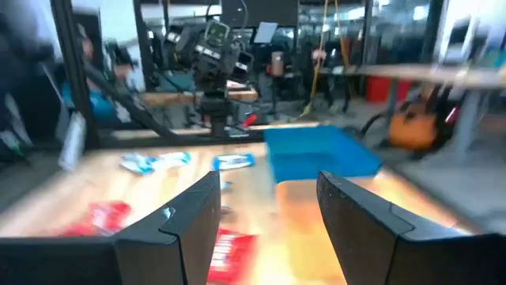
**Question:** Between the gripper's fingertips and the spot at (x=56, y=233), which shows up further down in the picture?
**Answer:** The spot at (x=56, y=233).

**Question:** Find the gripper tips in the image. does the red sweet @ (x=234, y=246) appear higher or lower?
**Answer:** Lower.

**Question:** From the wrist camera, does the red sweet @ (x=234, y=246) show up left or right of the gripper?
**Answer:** Left.

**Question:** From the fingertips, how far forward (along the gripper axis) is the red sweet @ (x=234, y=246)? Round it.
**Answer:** Approximately 17 cm.

